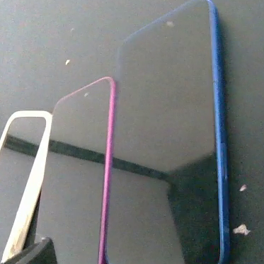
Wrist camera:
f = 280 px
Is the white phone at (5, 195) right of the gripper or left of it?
The white phone at (5, 195)? left.
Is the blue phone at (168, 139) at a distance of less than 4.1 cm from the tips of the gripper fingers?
no
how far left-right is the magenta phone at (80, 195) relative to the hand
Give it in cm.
5.3 cm to the left, roughly.
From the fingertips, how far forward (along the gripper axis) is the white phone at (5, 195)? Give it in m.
The white phone at (5, 195) is 0.121 m ahead.
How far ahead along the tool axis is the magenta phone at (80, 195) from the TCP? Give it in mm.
Estimated 76 mm.
